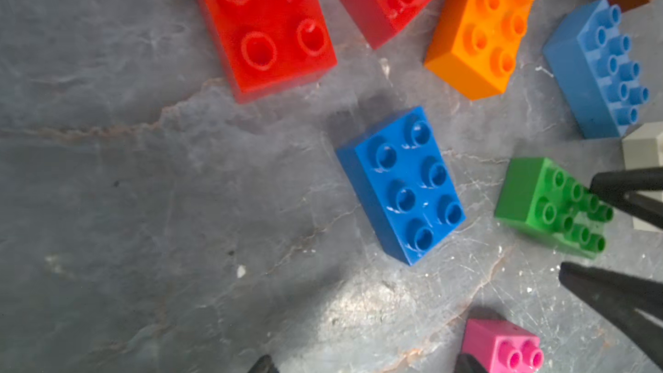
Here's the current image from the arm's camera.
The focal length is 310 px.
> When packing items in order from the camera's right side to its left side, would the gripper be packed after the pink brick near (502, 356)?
yes
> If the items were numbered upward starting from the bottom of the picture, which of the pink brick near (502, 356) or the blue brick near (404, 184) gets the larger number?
the blue brick
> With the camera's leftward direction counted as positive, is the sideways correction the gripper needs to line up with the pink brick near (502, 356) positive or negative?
negative
